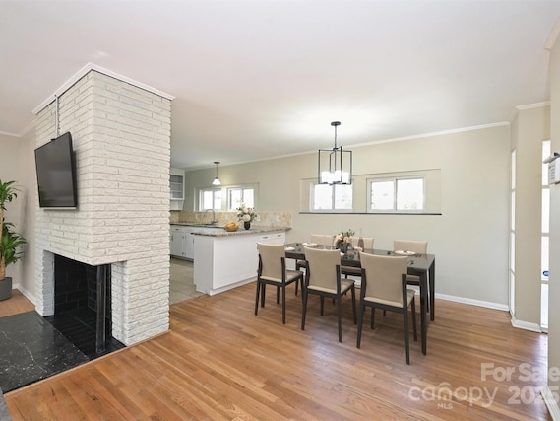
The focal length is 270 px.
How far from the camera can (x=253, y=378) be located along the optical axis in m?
2.11

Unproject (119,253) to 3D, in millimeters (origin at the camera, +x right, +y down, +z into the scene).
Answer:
(-1484, 398, 2417)

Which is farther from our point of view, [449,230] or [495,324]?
[449,230]

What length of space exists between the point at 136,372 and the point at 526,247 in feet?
13.6

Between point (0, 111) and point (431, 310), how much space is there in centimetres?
590

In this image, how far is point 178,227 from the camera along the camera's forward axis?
705cm

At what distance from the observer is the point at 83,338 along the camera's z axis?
262 cm

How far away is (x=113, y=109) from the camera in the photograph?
2.39m

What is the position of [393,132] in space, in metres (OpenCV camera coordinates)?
(1.71, -1.18, 4.19)

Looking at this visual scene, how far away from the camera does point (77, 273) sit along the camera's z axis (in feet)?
11.3

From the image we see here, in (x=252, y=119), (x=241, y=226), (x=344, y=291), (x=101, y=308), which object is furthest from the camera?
(x=241, y=226)

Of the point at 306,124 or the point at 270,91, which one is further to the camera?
the point at 306,124

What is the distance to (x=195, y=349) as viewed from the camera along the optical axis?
2.51m

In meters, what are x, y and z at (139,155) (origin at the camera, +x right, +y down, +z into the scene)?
(-1.38, -0.54, 2.57)

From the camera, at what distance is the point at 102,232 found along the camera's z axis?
230cm

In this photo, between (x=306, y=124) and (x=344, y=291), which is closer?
(x=344, y=291)

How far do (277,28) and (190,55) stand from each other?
762 mm

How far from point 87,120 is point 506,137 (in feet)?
16.3

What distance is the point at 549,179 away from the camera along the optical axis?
1.96 m

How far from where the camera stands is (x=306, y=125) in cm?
387

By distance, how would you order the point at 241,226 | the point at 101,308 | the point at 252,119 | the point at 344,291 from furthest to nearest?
the point at 241,226 > the point at 252,119 > the point at 344,291 > the point at 101,308

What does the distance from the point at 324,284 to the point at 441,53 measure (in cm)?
234

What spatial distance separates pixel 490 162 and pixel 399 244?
5.47 ft
